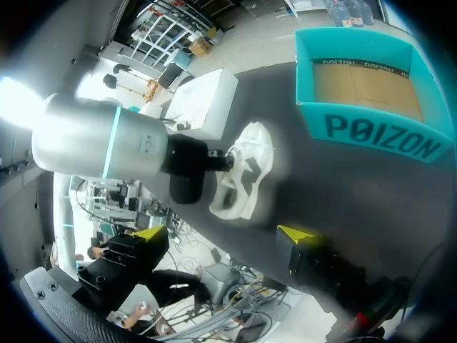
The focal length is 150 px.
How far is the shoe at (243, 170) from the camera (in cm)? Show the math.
Real span ≈ 27.8 cm
Edges: (223, 219), (262, 125)
Span in pixels = √((262 - 223)² + (219 - 125)²) = 102 px
Distance = focal length · real span / span in pixels = 150 · 27.8 / 102 = 40.9 cm
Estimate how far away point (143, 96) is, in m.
3.616
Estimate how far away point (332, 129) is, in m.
0.252
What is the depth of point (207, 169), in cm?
26.9
